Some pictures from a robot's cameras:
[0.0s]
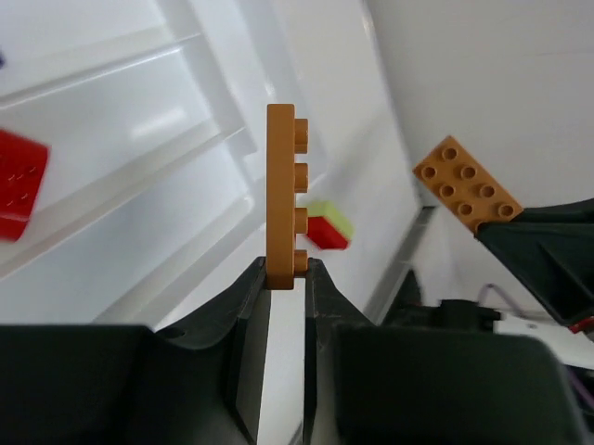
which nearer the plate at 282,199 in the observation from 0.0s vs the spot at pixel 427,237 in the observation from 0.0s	the plate at 282,199 in the observation from 0.0s
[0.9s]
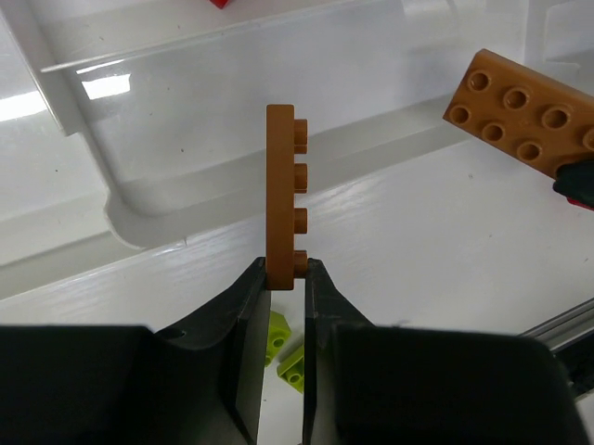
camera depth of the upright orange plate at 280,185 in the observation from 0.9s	12.6 centimeters
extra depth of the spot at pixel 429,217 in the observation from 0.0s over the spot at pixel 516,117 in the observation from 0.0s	15.0 centimeters
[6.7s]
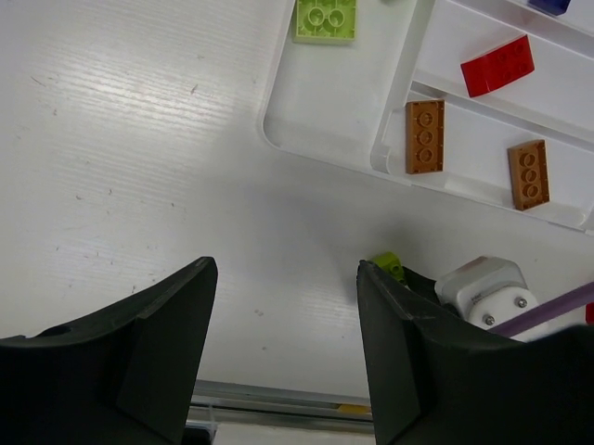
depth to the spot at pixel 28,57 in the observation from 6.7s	27.2 centimeters
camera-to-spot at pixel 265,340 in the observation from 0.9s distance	12.7 centimeters
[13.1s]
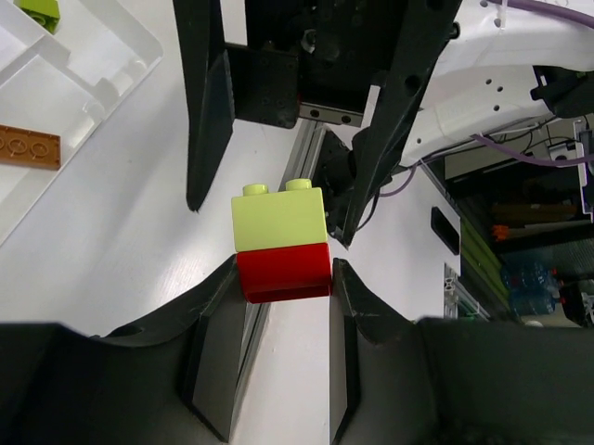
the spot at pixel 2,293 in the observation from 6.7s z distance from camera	31.3 centimeters
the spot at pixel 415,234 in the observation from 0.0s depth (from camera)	70.8 centimeters
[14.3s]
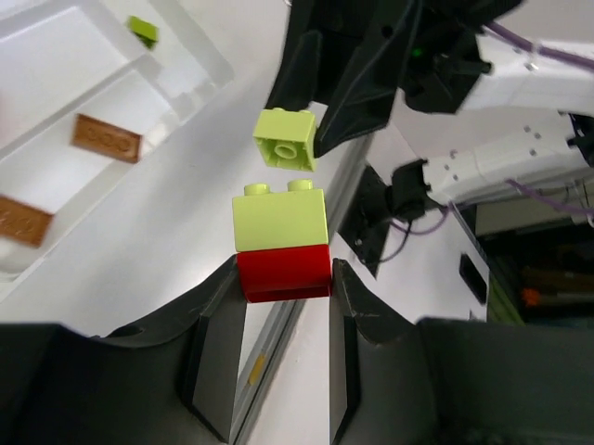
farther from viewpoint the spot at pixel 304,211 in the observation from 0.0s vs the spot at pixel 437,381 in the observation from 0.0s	the spot at pixel 304,211 in the observation from 0.0s
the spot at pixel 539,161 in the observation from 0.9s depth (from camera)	15.1 centimeters
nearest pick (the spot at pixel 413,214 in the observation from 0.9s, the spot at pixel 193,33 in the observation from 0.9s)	the spot at pixel 193,33 in the observation from 0.9s
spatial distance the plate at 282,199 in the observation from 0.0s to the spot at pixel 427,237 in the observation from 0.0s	65.0 centimeters
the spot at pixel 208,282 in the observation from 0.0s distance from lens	32.5 centimeters
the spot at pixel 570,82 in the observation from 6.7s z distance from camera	34.8 centimeters
